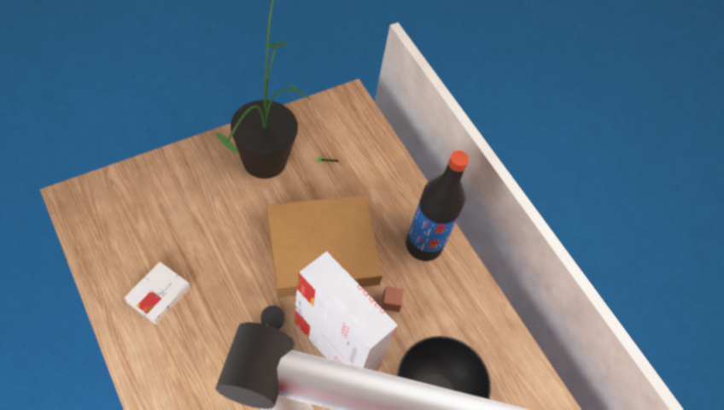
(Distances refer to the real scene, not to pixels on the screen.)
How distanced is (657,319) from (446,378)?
4.580 feet

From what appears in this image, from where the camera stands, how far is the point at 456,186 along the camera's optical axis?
1.181 meters

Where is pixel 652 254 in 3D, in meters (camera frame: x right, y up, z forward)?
(1.031, -0.174, 2.490)

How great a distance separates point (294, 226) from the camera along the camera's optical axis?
52.23 inches

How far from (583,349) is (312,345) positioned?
0.502 meters

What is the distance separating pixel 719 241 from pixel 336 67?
156.7 cm

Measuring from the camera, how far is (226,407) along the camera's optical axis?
1.185 metres

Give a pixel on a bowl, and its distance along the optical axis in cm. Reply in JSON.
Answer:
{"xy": [446, 366], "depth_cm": 125.3}

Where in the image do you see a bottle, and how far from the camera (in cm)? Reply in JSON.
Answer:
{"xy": [438, 210], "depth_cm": 121.0}

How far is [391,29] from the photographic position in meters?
1.506

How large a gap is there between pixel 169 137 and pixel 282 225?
132.7 cm

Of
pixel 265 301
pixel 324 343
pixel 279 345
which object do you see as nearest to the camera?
pixel 279 345

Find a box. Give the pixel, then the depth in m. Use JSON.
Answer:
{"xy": [341, 315], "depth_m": 1.065}

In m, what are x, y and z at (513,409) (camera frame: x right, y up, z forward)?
(0.161, -0.217, 0.746)

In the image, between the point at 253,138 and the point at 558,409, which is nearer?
the point at 558,409

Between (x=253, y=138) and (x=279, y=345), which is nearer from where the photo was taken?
(x=279, y=345)

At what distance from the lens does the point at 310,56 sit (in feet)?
9.111

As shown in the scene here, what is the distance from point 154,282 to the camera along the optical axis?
1.257 meters

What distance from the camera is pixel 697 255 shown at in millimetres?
2508

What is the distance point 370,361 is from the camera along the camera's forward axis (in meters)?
1.131
